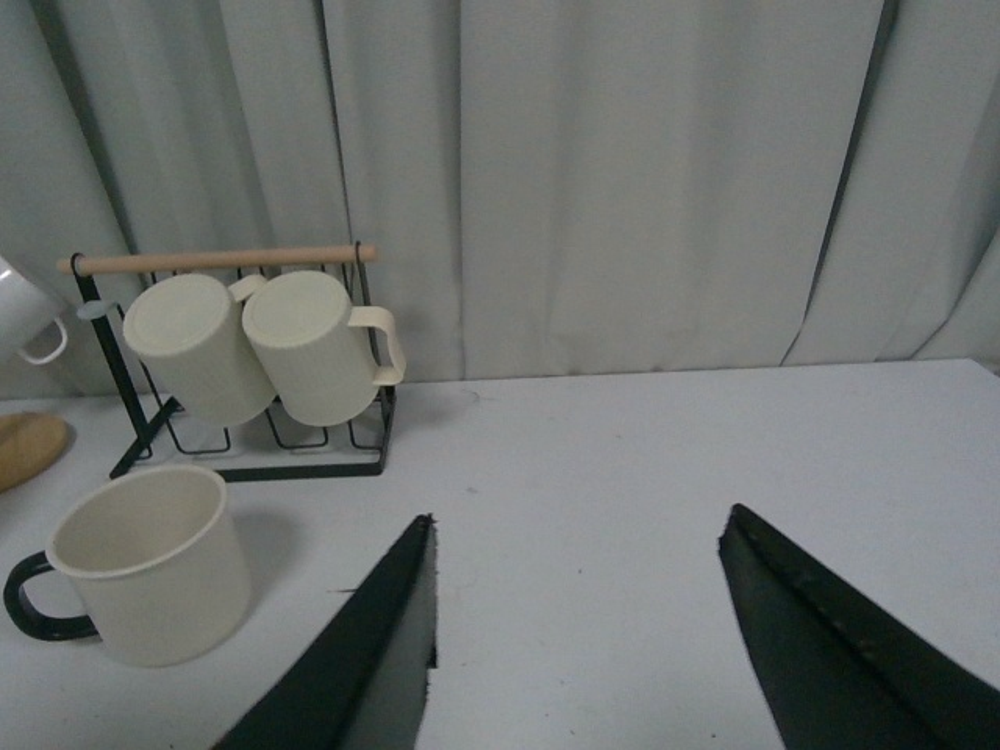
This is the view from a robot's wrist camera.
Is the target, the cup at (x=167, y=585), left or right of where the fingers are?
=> Measured against the claw, the cup at (x=167, y=585) lies left.
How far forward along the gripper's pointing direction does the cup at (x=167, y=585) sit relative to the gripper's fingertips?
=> Counting only the direction the gripper points, the cup at (x=167, y=585) is ahead of the jaw tips by 6.4 inches.
